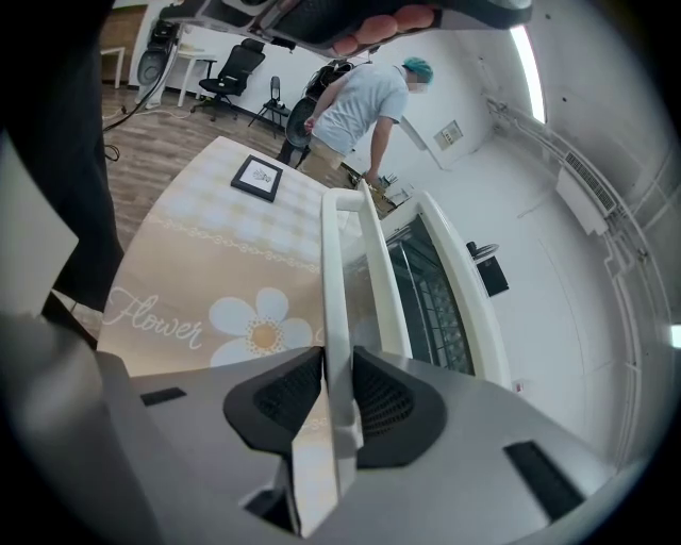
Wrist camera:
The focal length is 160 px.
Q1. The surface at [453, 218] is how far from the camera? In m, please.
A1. 2.59 meters

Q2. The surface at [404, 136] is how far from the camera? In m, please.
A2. 2.30 meters

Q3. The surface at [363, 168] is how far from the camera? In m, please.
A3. 2.89 meters

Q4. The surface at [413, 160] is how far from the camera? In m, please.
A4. 2.70 meters

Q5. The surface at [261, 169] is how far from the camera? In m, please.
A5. 0.38 meters

